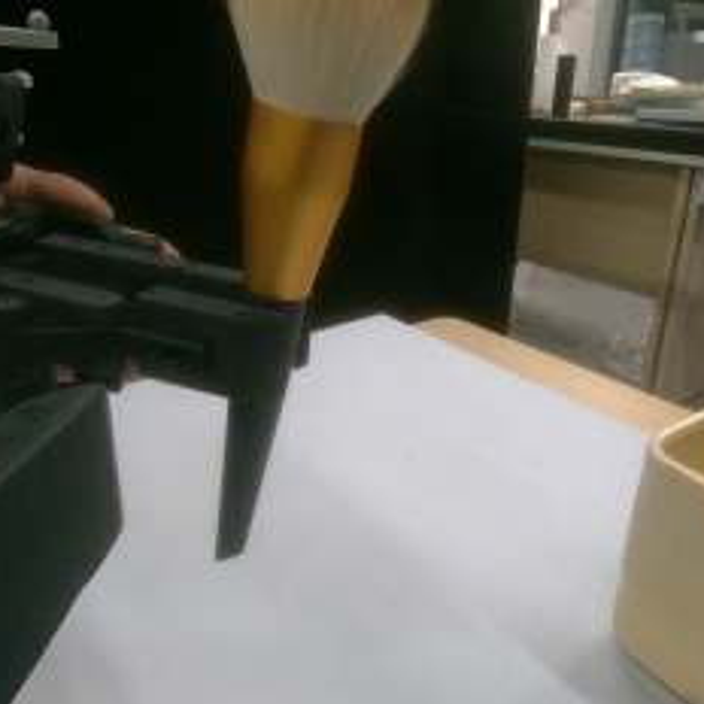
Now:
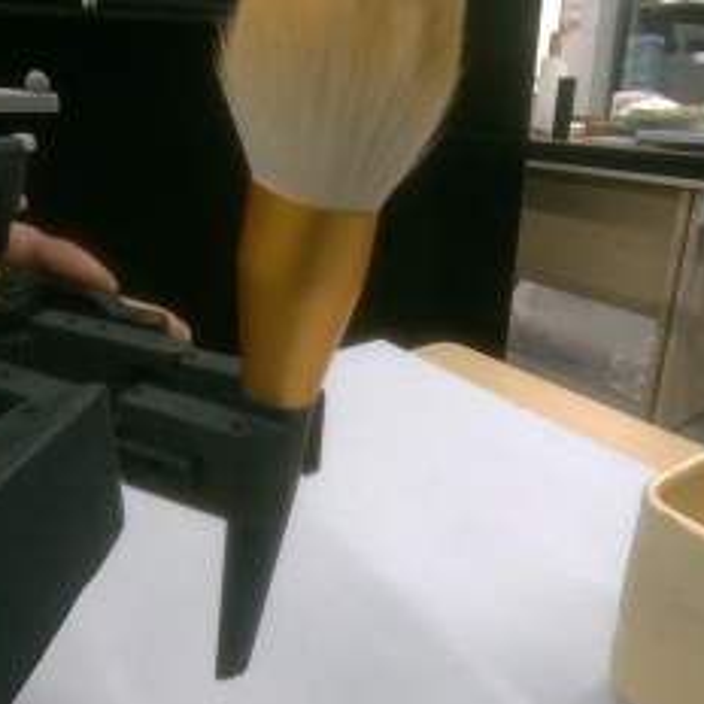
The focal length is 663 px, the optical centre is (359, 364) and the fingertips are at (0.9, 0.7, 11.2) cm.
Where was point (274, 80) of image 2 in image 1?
[281, 8]
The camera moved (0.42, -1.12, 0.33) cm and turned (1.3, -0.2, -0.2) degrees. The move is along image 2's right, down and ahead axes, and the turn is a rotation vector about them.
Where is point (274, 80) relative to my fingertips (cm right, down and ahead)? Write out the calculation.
Match in image 1: (281, 8)
Lens distortion: small
Corrected for the turn = (281, 8) rotated by (-1.3, 0.2, 0.2) degrees = (285, 27)
Shift in y = 27 − 80 = -53 px
Pixels from centre = 27 − 364 = -337 px
Depth = (focal length × move down − pixels from centre × move ahead) / shift = (663 × (-1.12) − (-337) × 0.33) / (-53) = (-742.56 − (-111.21)) / (-53) = -631.35 / (-53) = 11.9 cm
Right of the camera = (x − centre x) × depth / focal length = (274 − 359) × 11.9 / 663 = -1.5 cm
Down from the camera = (y − centre y) × depth / focal length = (80 − 364) × 11.9 / 663 = -5.1 cm
From the fingertips = (right, down, depth) − fingertips = (-1.5, -5.1, 11.9) − (0.9, 0.7, 11.2) = (-2.4, -5.8, 0.7) cm
Would closing now pinch that exact spot? no
